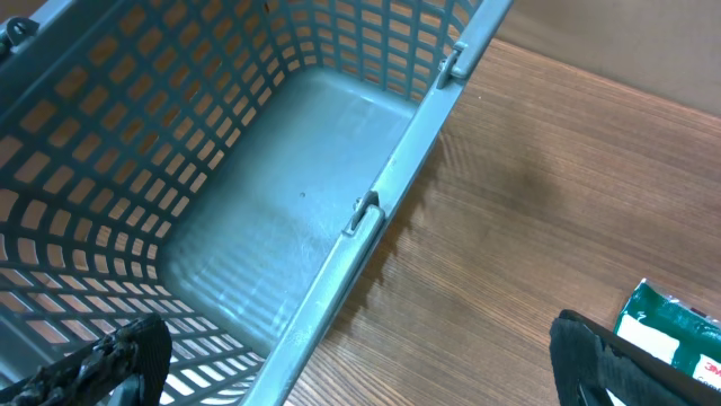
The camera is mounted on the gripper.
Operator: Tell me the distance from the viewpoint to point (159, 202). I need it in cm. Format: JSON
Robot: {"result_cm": 41.8}
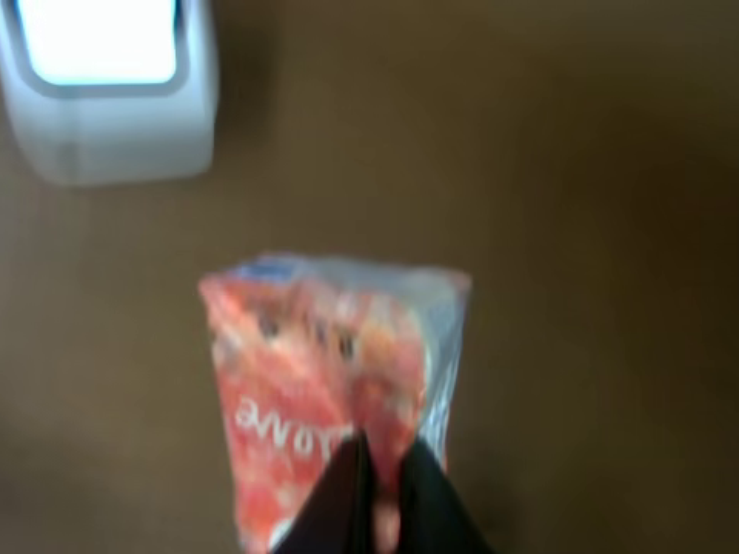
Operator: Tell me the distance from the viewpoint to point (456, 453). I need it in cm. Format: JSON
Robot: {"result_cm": 33.4}
